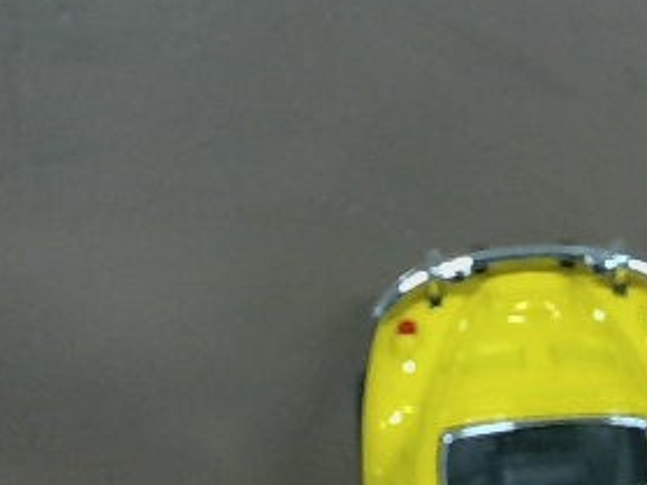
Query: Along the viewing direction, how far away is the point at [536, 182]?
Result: ~0.153 meters
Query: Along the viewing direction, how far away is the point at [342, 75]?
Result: ~0.154 meters
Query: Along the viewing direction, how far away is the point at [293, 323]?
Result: ~0.159 meters
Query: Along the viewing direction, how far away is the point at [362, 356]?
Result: ~0.158 meters
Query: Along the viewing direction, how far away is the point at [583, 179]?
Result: ~0.152 meters
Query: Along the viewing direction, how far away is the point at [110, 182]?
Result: ~0.159 meters
